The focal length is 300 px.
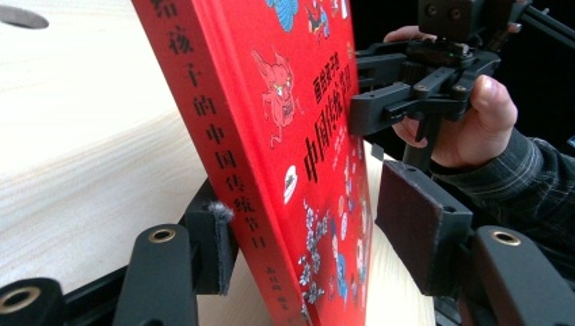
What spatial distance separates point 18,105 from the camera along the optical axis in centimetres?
22.8

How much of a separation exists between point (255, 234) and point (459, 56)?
0.668ft

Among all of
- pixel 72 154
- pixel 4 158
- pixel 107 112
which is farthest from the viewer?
pixel 107 112

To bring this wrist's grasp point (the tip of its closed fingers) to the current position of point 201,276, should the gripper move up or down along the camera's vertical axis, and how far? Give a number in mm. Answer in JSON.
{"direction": "down", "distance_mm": 21}

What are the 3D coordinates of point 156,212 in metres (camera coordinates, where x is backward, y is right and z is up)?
(-0.212, -0.095, -0.036)

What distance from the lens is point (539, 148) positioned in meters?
0.29

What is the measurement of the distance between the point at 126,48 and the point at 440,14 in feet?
1.16

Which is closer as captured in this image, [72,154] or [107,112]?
[72,154]

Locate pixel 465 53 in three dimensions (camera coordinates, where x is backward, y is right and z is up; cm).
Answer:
(-20.7, 12.7, 7.8)

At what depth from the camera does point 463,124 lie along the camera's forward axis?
0.25 metres

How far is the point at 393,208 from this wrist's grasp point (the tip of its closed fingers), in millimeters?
31

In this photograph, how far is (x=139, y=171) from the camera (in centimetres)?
23.3

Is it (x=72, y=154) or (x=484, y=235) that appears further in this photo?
(x=72, y=154)

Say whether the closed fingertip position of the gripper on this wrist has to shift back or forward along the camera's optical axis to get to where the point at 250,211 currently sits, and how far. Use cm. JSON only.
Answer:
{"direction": "back", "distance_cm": 4.2}

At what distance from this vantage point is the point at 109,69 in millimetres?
317

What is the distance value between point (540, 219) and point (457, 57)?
0.22 meters

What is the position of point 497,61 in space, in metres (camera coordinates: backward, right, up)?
(-0.206, 0.148, 0.072)

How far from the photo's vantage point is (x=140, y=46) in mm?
389

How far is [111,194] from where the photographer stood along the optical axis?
0.21m

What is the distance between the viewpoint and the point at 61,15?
0.36 metres

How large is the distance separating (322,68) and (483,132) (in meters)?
0.19

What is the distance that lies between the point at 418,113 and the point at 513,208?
20.7cm

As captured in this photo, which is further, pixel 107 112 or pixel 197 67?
pixel 107 112

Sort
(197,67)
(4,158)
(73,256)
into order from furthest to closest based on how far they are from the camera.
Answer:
(4,158) > (73,256) > (197,67)

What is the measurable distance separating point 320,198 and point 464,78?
150 millimetres

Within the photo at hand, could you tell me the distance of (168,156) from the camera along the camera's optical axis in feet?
0.85

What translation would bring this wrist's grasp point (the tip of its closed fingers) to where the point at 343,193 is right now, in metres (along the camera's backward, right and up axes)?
(-0.049, 0.021, -0.009)
